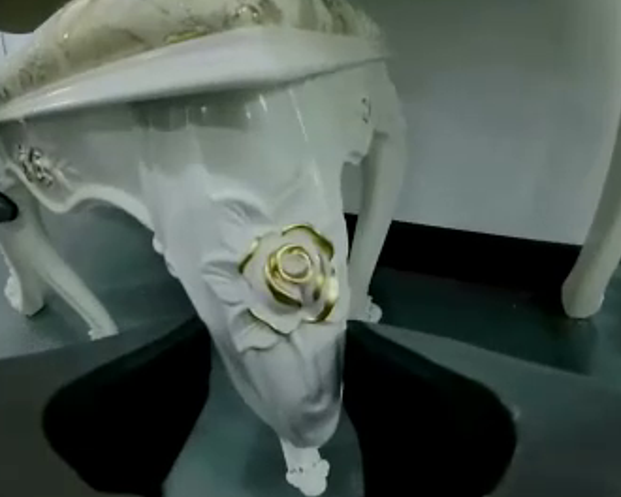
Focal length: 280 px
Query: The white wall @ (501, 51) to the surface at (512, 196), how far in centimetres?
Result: 21.2 centimetres
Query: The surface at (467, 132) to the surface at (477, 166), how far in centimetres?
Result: 5.5 centimetres
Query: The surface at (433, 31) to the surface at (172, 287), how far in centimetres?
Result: 61.0 centimetres
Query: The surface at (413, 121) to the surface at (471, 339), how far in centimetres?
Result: 34.6 centimetres
